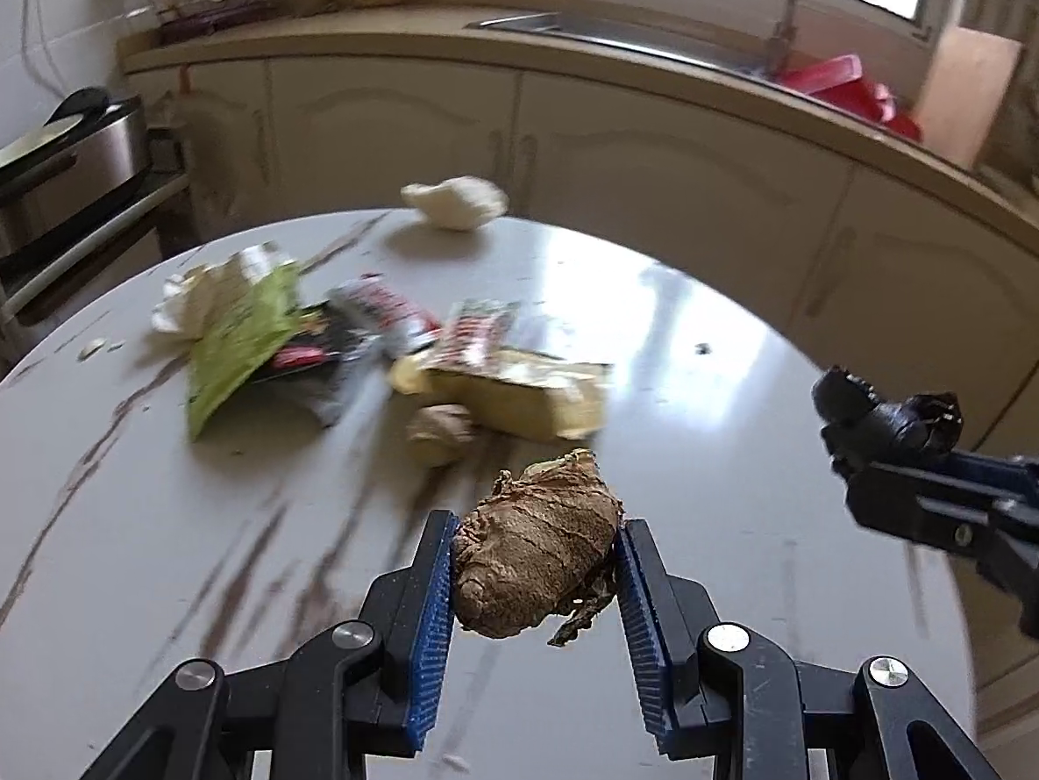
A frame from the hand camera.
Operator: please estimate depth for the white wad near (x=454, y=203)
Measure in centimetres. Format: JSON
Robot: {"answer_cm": 39.5}
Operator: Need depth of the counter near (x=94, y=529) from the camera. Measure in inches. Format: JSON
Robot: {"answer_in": 7.9}
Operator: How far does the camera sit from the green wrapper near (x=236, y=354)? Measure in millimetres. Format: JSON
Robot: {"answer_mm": 267}
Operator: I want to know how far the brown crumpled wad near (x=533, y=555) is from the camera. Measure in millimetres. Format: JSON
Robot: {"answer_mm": 109}
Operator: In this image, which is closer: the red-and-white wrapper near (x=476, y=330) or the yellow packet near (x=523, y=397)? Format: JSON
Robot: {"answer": "yellow packet"}
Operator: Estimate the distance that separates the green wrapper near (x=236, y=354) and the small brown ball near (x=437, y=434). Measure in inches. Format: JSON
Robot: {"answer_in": 4.8}
